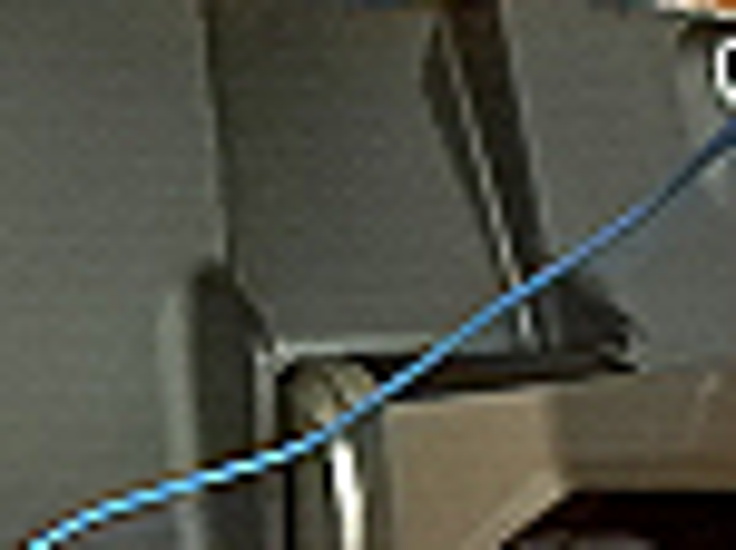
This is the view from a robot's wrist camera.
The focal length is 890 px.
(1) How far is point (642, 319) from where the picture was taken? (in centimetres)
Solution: 55.5 centimetres
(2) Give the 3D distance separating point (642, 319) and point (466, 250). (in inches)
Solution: 4.3 inches
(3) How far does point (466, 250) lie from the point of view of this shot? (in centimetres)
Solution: 55.3 centimetres
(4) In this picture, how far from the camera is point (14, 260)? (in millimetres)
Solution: 396 millimetres
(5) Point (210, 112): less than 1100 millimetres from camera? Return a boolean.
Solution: True
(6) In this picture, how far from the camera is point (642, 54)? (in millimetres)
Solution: 616 millimetres
